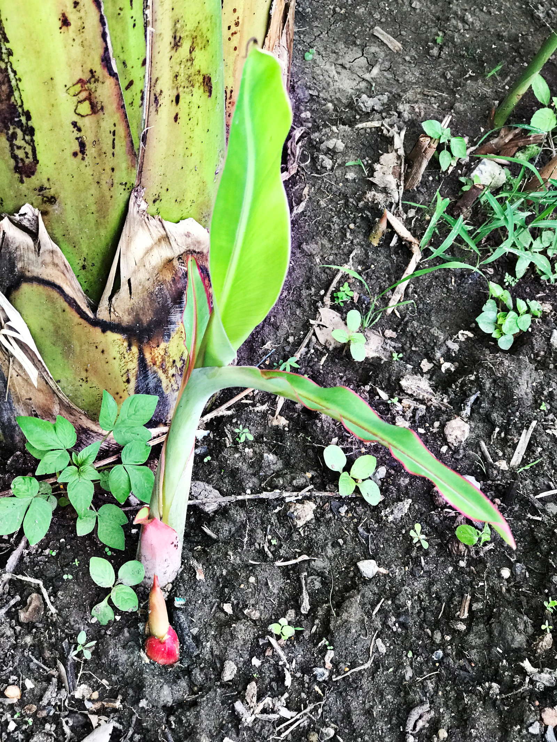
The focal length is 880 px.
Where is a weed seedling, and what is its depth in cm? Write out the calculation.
Position in the image: (116, 586)
Endpoints: (104, 625), (125, 561)
Size in pixels = √((125 − 104)² + (625 − 561)²) = 67 px
True size ≈ 4.8 cm
Depth = focal length × true size / size in pixels = 880 × 4.8 / 67 = 63.0 cm
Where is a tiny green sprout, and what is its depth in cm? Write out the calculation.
Position in the image: (505, 316)
Endpoints: (476, 321), (541, 309)
Size in pixels = √((541 − 476)² + (321 − 309)²) = 66 px
True size ≈ 6.4 cm
Depth = focal length × true size / size in pixels = 880 × 6.4 / 66 = 85.3 cm
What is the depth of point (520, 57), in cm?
105.2
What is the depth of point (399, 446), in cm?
49.9
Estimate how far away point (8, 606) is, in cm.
66.6
